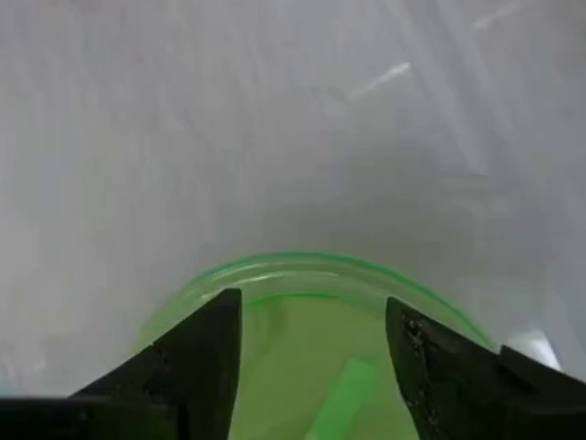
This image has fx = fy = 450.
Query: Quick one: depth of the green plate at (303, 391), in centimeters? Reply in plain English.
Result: The camera sees the green plate at (303, 391) at a depth of 16.5 centimeters.
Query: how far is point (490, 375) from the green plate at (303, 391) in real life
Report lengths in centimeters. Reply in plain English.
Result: The direct distance between the green plate at (303, 391) and point (490, 375) works out to 10.9 centimeters.
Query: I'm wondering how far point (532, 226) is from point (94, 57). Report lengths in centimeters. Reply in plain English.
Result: Measured in 3D, the distance from point (94, 57) to point (532, 226) is 17.1 centimeters.
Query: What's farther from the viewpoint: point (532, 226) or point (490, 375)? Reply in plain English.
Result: Between point (532, 226) and point (490, 375), the greater distance from the camera belongs to point (532, 226).
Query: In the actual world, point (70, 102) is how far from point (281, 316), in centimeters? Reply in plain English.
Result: Taking depth into account, point (70, 102) and point (281, 316) are 12.0 centimeters apart.
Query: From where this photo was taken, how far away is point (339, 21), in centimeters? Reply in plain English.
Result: Point (339, 21) has a depth from the camera of 15.5 centimeters.
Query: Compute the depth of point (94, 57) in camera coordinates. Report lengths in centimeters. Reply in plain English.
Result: Point (94, 57) is at a depth of 17.5 centimeters.
